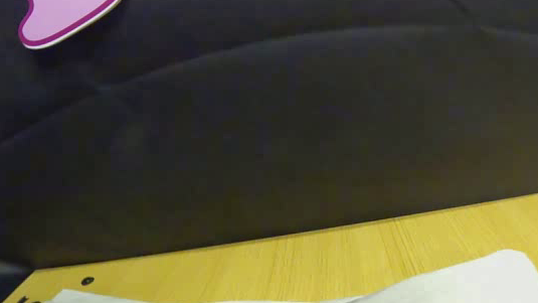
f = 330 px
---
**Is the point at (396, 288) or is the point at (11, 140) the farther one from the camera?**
I'd go with the point at (11, 140).

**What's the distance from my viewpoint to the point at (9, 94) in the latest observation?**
Depth: 26.9 cm.

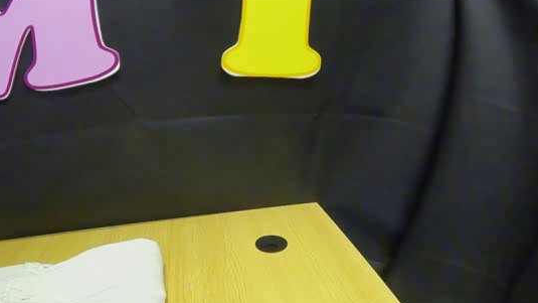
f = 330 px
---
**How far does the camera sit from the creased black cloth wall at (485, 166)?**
I'd say 53.1 cm.

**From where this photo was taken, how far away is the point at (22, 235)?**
Estimated at 50.7 cm.

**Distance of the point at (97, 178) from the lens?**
Maybe 51.4 cm.

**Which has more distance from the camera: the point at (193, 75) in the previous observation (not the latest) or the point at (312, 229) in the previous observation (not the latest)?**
Farther: the point at (312, 229) in the previous observation (not the latest)

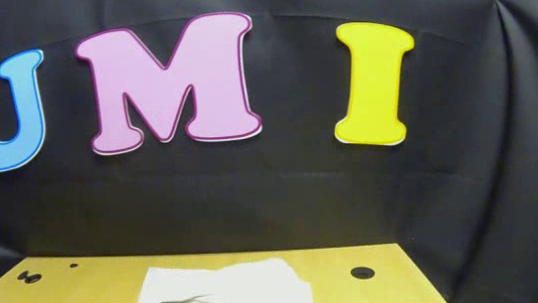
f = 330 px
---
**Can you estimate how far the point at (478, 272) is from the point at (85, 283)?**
Best guess: 101.7 cm.

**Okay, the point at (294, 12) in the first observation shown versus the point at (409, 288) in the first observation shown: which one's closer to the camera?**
That would be the point at (409, 288) in the first observation shown.

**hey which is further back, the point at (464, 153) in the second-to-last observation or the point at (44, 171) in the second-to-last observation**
The point at (464, 153) in the second-to-last observation is deeper.

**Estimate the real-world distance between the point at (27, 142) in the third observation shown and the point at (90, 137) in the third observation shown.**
16.8 cm

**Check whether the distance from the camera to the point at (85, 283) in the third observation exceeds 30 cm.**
Yes.

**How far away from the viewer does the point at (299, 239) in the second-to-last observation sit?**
I'd say 54.9 cm.

